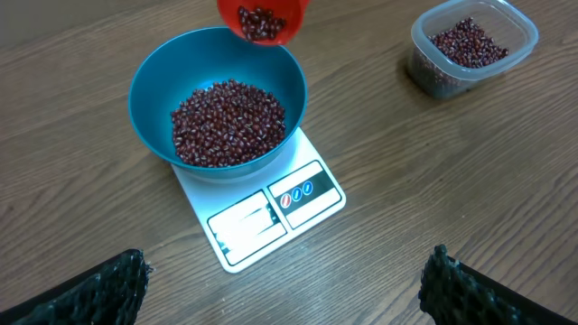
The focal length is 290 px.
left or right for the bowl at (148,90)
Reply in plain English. In this image, the bowl at (148,90) sits on the gripper's left.
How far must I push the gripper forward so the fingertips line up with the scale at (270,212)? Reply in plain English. Along where the gripper points, the separation between its tips and the scale at (270,212) is 18.9 centimetres.
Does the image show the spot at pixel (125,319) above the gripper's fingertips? No.
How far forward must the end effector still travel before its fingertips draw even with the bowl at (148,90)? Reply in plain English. Depth-wise, along the approach, the bowl at (148,90) lies in front of the fingers by 22.3 centimetres.
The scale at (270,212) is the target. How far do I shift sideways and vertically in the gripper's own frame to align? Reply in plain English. To center the scale at (270,212) on the tool axis, the gripper moves 2.1 centimetres left and 11.4 centimetres down.
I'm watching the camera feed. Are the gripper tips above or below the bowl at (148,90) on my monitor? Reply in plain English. In the photo, the gripper tips are below the bowl at (148,90).
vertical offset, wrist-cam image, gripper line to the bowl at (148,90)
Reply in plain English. Looking through the wrist camera, the vertical separation between the gripper's forward line and the bowl at (148,90) is 0.9 centimetres up.
